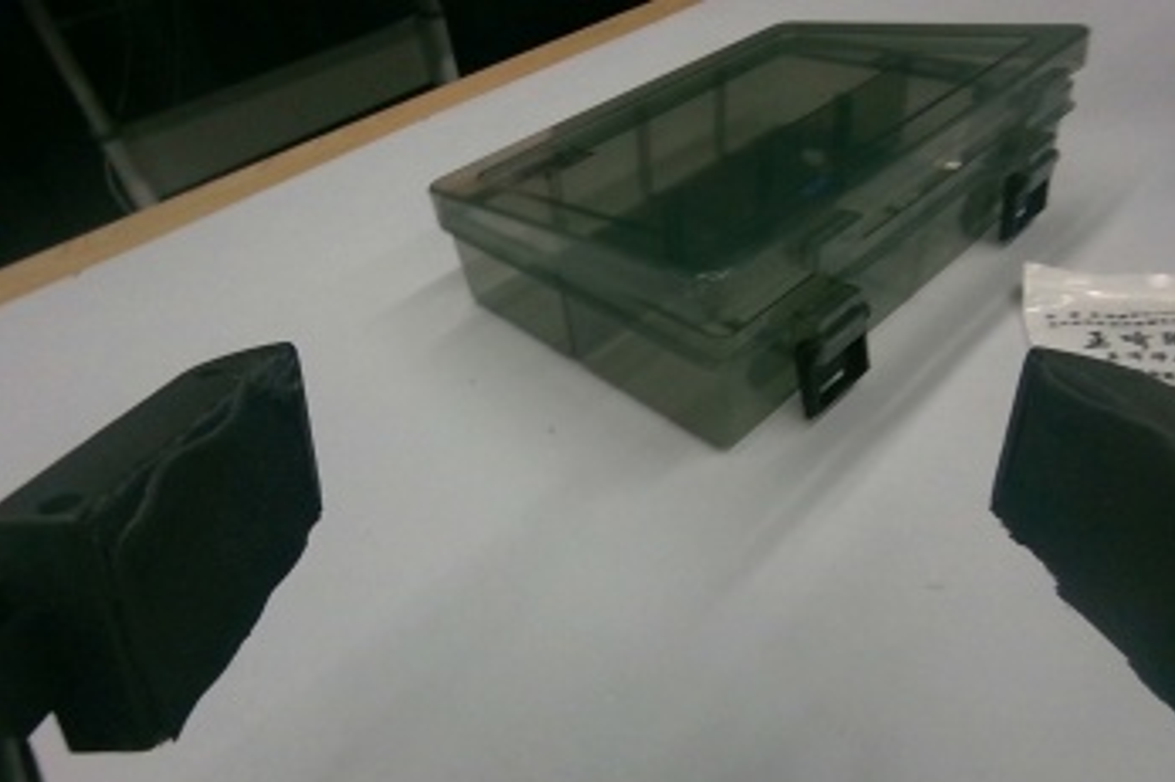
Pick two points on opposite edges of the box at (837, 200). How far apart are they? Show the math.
Real span ≈ 20.5 cm
Endpoints: (540, 336), (1067, 96)
Span in the image = √((1067 − 540)² + (336 − 96)²) = 579 px
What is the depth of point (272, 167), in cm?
46.2
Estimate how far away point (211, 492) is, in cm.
7.2
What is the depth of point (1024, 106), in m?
0.242
